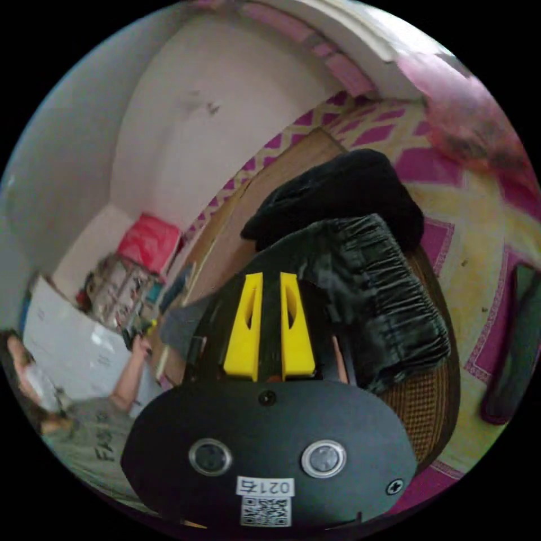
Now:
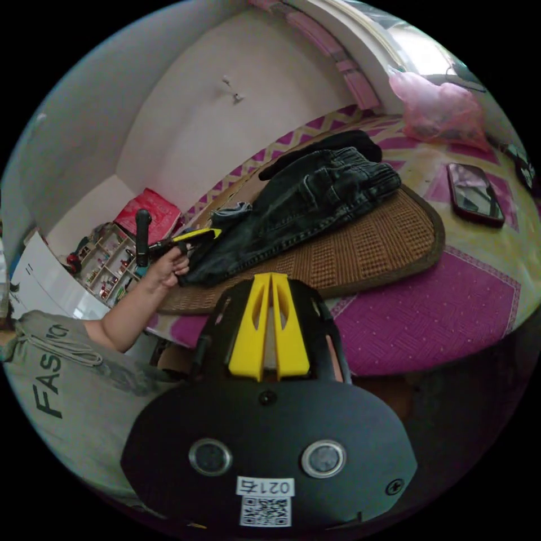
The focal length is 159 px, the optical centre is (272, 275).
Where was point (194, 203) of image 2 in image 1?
[193, 221]
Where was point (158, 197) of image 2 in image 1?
[155, 221]
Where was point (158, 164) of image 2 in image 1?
[148, 189]
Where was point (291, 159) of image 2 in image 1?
[281, 212]
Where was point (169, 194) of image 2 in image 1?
[166, 215]
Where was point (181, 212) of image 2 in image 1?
[181, 232]
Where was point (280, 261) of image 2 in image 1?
hidden
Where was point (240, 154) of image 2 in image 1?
[229, 167]
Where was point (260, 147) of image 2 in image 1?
[249, 156]
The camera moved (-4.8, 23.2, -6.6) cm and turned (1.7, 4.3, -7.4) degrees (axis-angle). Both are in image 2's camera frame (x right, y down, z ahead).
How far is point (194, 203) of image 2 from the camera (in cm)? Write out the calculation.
In image 1: (193, 221)
Lens distortion: too large to triangulate
Depth by eye ≈ 243.9 cm
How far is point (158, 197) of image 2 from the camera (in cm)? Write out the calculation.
In image 1: (155, 221)
Lens distortion: too large to triangulate
Depth by eye ≈ 233.3 cm
